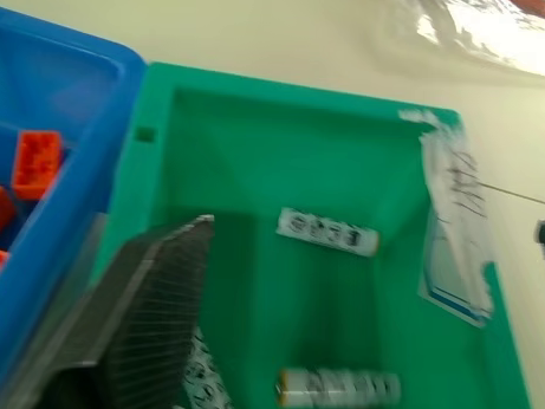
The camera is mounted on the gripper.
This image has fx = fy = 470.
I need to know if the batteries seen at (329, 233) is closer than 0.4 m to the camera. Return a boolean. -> true
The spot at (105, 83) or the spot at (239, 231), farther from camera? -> the spot at (239, 231)
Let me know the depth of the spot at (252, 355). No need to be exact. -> about 0.20 m
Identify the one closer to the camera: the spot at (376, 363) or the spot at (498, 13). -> the spot at (376, 363)
